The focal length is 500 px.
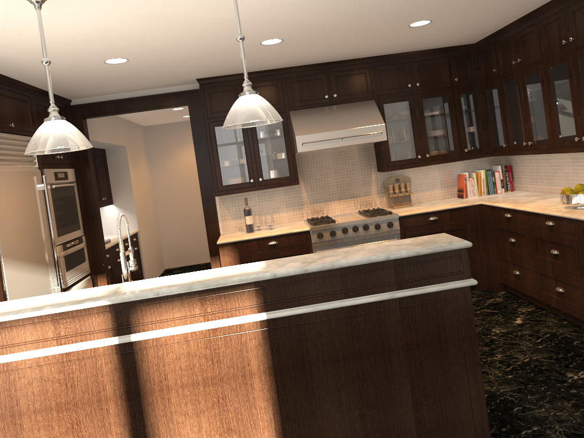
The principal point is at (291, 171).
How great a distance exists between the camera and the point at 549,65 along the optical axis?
14.0 feet

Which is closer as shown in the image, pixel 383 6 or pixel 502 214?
pixel 383 6

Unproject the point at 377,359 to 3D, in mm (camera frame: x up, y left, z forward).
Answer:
(-896, -407, 2404)

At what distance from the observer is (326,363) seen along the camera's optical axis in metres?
2.38

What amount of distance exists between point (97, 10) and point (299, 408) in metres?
2.37

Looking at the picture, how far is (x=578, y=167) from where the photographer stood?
455 cm

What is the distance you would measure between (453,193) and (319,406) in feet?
12.9

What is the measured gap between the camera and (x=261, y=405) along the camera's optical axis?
7.75 feet

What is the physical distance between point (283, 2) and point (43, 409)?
101 inches

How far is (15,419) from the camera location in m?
2.28

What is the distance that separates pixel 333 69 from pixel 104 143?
124 inches

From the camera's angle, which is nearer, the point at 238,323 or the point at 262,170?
the point at 238,323

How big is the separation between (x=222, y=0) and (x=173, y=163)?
6.37 metres

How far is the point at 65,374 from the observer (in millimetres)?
2295

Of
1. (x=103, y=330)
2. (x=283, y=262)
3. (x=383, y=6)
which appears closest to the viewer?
(x=103, y=330)

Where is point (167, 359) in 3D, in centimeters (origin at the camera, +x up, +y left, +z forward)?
(-87, 57, 233)

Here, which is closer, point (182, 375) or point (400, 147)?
point (182, 375)

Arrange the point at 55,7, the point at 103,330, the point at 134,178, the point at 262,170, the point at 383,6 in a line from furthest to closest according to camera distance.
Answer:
the point at 134,178, the point at 262,170, the point at 383,6, the point at 55,7, the point at 103,330

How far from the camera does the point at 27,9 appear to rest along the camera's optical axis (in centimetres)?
268

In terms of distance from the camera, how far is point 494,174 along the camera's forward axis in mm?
5680

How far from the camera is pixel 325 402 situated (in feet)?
7.83

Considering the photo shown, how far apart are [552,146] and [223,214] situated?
3342 mm

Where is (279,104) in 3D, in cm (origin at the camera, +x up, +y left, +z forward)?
(72, 14, 536)
